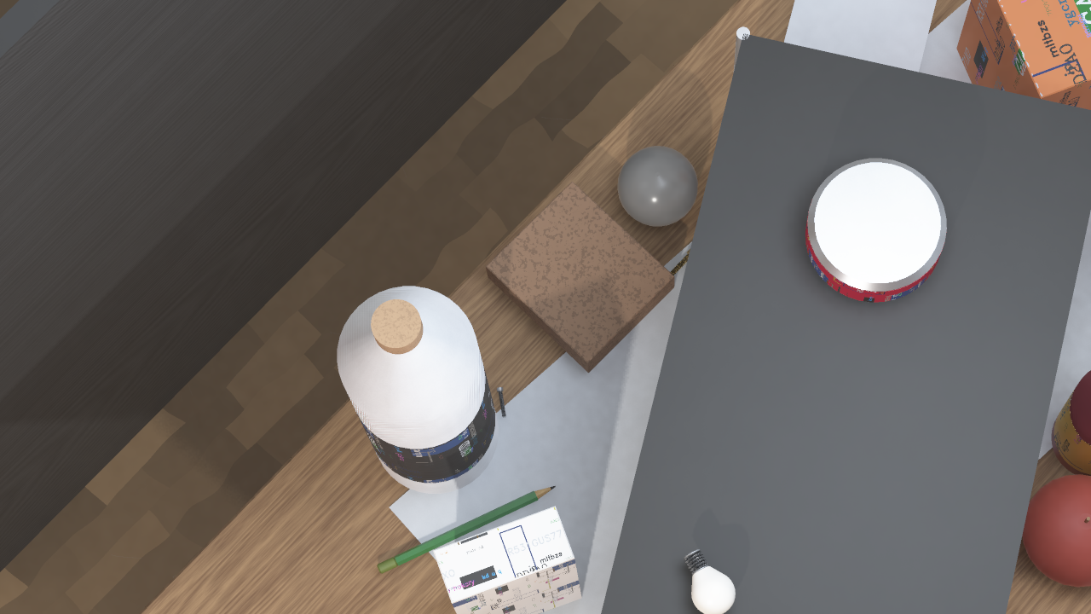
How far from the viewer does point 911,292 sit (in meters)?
1.765

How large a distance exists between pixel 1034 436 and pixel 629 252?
0.366 metres

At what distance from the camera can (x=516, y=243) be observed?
6.543 ft

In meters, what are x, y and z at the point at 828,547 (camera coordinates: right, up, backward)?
(0.171, -0.145, -1.727)

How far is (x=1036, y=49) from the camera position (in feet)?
6.148

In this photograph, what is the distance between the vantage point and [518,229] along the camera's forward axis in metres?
2.032

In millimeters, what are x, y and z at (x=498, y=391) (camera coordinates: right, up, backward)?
(-33, -60, -2000)

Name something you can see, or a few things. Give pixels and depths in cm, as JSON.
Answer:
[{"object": "pencil", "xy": [462, 530], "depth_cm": 197.0}, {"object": "can", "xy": [875, 229], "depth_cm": 173.9}]

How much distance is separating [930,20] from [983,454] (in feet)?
1.424

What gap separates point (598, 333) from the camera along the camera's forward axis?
1.976 metres

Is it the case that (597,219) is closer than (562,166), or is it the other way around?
(597,219)

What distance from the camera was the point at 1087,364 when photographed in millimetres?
1989

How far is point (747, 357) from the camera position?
1758 millimetres

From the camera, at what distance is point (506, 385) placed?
2004mm

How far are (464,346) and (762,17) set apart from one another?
44.0 centimetres

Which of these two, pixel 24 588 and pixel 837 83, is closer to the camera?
pixel 837 83

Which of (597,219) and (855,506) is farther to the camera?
(597,219)

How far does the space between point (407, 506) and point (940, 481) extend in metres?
0.419
